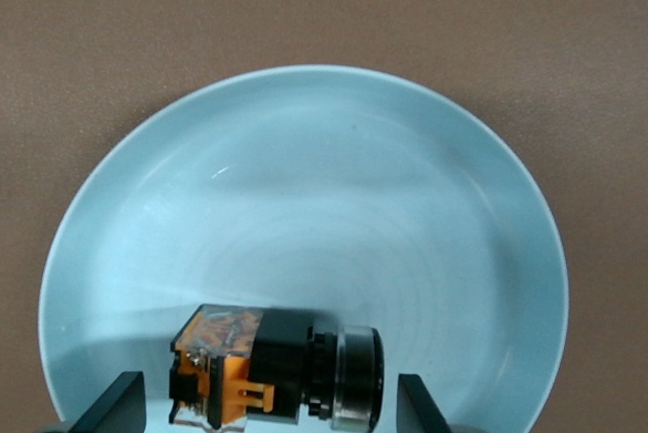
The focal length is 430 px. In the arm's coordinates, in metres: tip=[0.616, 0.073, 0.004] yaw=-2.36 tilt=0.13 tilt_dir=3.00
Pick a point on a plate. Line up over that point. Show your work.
Plate: pixel (336, 191)
Where the gripper would land: (270, 387)
Offset right in the image ≈ 0.026 m
Offset up in the image ≈ 0.079 m
Image right, in the arm's axes = (cos(yaw), sin(yaw)) = (cos(-2.36), sin(-2.36)) = (-0.710, -0.704)
Image up, in the arm's axes = (-sin(yaw), cos(yaw)) = (0.704, -0.710)
Move = offset right × image right + offset up × image up = 0.026 × (-0.710, -0.704) + 0.079 × (0.704, -0.710) = (0.037, -0.074) m
New position = tip + move = (0.616, 0.073) + (0.037, -0.074) = (0.653, -0.001) m
Distance to move = √(0.037² + (-0.074)²) = 0.083 m
Already lined up (within 0.02 m)? 0.083 ≥ 0.02, so no
